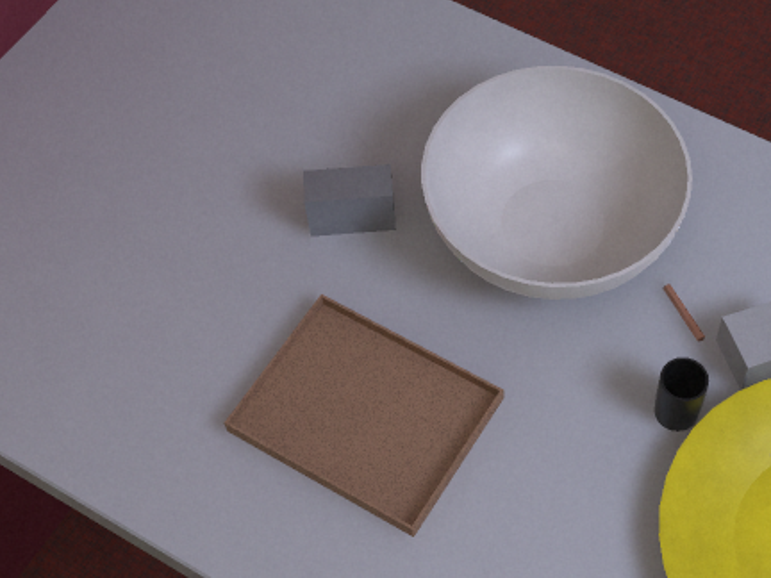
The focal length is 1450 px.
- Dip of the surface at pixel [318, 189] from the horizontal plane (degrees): 0
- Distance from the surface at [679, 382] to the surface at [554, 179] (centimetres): 19.4
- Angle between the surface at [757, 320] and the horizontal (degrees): 0
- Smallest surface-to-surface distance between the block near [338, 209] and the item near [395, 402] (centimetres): 5.7
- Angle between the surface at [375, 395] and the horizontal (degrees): 0
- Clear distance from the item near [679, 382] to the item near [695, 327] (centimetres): 4.1
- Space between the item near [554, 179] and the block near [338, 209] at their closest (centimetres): 2.5
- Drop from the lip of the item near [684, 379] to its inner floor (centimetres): 4.6
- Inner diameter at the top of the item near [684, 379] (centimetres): 2.9
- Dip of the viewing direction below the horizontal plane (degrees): 59
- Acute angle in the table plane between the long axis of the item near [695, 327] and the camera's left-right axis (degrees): 65
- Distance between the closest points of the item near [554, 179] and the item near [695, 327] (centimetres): 2.8
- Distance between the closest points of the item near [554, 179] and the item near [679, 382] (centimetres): 6.4
